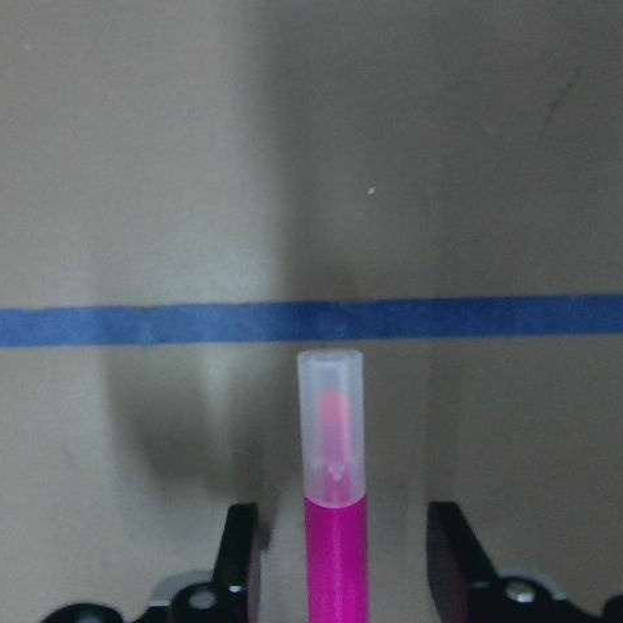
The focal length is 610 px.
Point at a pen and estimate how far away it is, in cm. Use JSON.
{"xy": [327, 372], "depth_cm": 14.8}
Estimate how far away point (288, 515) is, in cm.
16.4
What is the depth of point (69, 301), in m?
0.155
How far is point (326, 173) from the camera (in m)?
0.148
